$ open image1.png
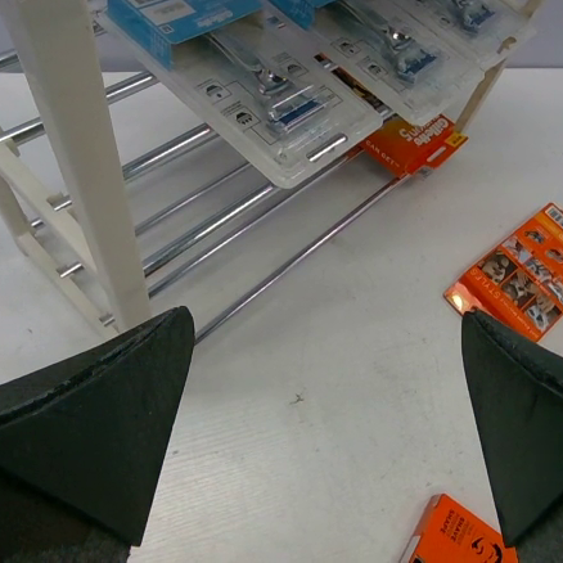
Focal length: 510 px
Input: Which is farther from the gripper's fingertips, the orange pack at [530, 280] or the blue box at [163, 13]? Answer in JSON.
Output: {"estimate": "orange pack"}
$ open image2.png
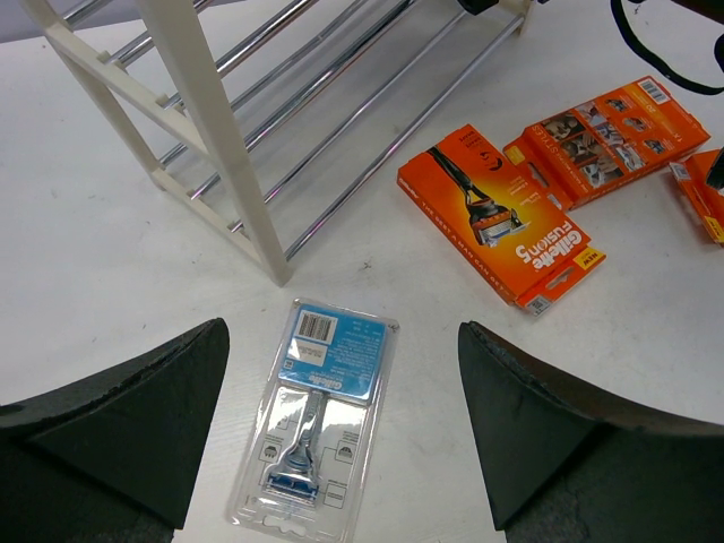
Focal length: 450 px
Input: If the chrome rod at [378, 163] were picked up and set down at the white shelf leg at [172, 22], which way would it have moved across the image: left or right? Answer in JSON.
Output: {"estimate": "left"}
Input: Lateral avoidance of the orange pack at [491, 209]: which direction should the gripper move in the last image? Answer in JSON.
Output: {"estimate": "left"}
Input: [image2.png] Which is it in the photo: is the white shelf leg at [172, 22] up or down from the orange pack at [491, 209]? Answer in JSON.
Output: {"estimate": "up"}
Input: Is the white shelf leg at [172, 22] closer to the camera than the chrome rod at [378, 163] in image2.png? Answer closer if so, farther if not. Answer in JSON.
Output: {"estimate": "closer"}
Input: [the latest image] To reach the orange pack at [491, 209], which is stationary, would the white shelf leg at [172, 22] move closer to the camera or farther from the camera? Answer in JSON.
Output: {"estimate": "farther"}
